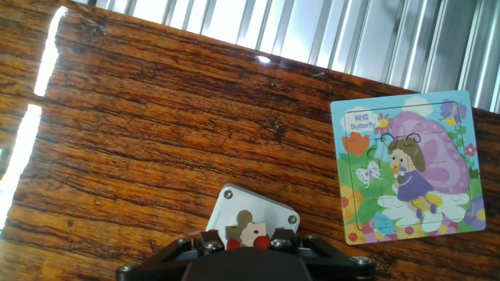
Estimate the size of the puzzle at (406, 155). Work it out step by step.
True size ≈ 14.7 cm
Opposite edges: (400, 96), (416, 237)
Apparent size = sqrt((416 - 400)^2 + (237 - 96)^2) = 142 px
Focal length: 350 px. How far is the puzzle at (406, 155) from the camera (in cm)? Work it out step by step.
Depth = focal length * true size / apparent size = 350 * 14.7 / 142 = 36.2 cm
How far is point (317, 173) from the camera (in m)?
0.37
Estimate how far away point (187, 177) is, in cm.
36.0
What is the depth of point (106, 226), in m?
0.35
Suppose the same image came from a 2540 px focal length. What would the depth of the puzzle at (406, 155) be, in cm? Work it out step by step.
Depth = focal length * true size / apparent size = 2540 * 14.7 / 142 = 262.9 cm
